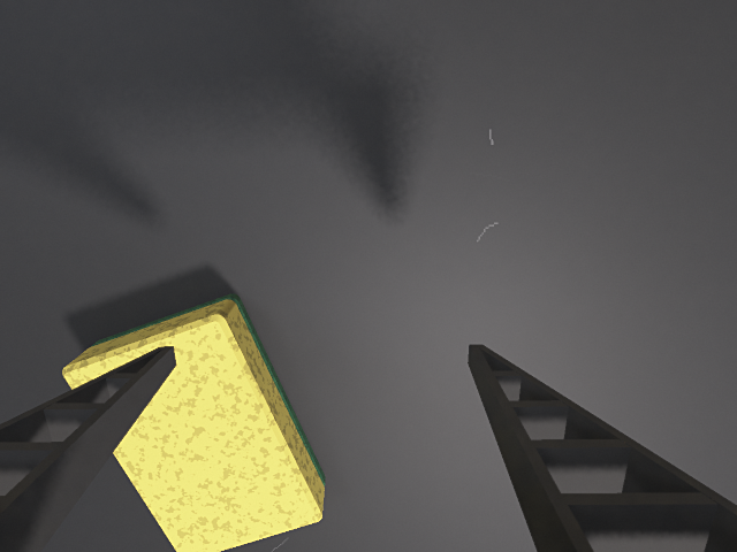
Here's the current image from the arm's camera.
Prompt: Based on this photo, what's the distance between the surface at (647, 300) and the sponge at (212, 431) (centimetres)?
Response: 19.6 centimetres

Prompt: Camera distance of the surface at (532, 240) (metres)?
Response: 0.189 metres

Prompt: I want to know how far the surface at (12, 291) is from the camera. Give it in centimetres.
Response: 19.0 centimetres

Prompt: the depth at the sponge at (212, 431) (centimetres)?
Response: 18.3 centimetres

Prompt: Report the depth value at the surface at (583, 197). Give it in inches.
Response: 7.3 inches

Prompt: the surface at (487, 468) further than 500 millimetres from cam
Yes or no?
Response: No

